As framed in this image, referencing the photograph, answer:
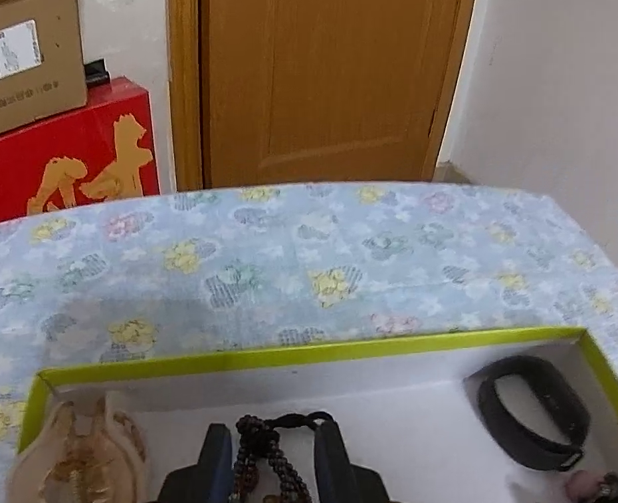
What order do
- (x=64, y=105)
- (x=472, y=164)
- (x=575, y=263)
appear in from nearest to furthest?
(x=575, y=263), (x=64, y=105), (x=472, y=164)

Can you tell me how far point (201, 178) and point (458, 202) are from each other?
711 mm

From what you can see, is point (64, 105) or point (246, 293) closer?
point (246, 293)

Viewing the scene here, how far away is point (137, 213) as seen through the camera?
278mm

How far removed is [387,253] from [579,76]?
1092 millimetres

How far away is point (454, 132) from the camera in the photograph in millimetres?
1370

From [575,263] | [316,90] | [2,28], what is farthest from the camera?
[316,90]

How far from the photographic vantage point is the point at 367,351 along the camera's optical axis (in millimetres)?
168

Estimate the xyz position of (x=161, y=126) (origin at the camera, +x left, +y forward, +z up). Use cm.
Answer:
(30.7, 81.3, 27.9)

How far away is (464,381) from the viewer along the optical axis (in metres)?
0.191

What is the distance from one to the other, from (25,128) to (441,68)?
44.13 inches

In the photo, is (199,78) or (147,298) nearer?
(147,298)

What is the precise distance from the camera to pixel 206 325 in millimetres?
206

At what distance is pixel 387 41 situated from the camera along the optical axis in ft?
3.207

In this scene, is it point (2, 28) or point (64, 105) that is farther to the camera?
point (64, 105)

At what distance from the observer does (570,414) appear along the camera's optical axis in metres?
0.166

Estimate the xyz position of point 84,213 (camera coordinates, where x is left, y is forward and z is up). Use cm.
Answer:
(16.6, 27.5, 3.4)

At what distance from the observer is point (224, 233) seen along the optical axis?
26.9 centimetres

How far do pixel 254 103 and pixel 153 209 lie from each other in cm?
66.5

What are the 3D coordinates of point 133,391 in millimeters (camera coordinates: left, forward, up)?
(71, 148, -55)

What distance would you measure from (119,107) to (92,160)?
9.8 cm

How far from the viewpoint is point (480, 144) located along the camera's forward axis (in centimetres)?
130.7

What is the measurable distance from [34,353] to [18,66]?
20.11 inches
